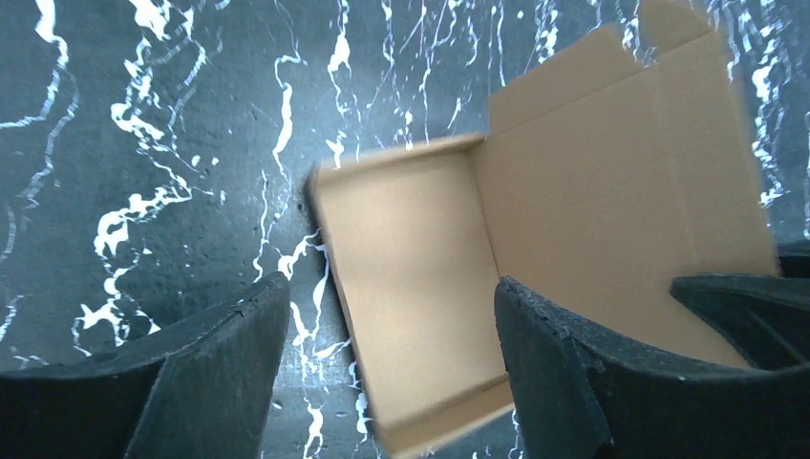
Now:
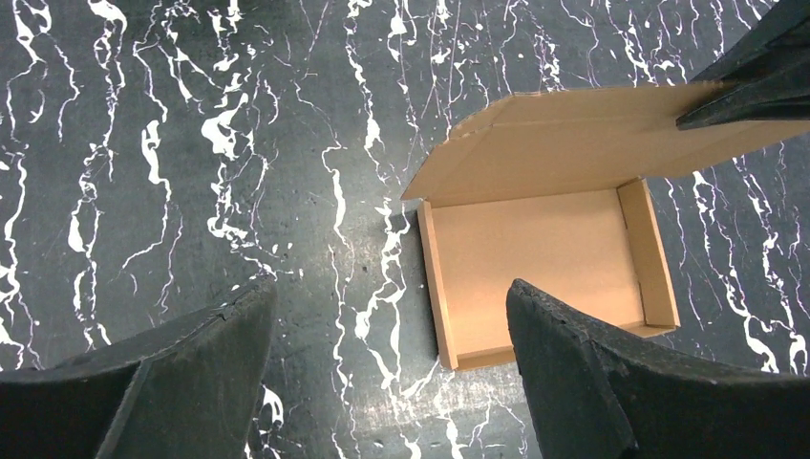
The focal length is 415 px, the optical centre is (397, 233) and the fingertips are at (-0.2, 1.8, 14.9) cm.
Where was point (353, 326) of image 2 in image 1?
[274, 270]
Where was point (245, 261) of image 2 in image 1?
[153, 167]
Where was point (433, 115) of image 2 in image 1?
[413, 52]
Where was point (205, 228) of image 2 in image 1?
[108, 114]
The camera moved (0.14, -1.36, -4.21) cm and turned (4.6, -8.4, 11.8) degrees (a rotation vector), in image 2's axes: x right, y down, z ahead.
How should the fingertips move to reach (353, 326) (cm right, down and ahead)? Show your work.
In image 1: (274, 270)
Lens distortion: small
Corrected for the turn = (274, 270) rotated by (-4.6, 8.4, -11.8) degrees = (350, 320)
Parallax in y = 320 - 326 = -6 px, too small to triangulate
Depth ≈ 32.9 cm
Right of the camera = (x - centre x) · depth / focal length = (353 - 397) · 32.9 / 415 = -3.5 cm
Down from the camera = (y - centre y) · depth / focal length = (326 - 233) · 32.9 / 415 = 7.4 cm
Offset = (right, down, depth) - fingertips = (-3.5, 7.4, 32.9) - (-0.2, 1.8, 14.9) = (-3.3, 5.6, 18.0) cm
Would closing now pinch that exact spot? no
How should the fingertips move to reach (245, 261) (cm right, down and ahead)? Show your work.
In image 1: (153, 167)
Lens distortion: small
Corrected for the turn = (153, 167) rotated by (-4.6, 8.4, -11.8) degrees = (225, 245)
Parallax in x = 225 - 245 = -20 px
Pixels from centre = 225 - 397 = -172 px
Depth = (focal length · move right - pixels from centre · move ahead) / parallax = (415 · 0.14 - (-172) · (-4.21)) / (-20) = (58.1 - 724.12) / (-20) = -666.02 / (-20) = 33.3 cm
Right of the camera = (x - centre x) · depth / focal length = (245 - 397) · 33.3 / 415 = -12.2 cm
Down from the camera = (y - centre y) · depth / focal length = (261 - 233) · 33.3 / 415 = 2.2 cm
Offset = (right, down, depth) - fingertips = (-12.2, 2.2, 33.3) - (-0.2, 1.8, 14.9) = (-12.0, 0.4, 18.4) cm
Would closing now pinch that exact spot? no
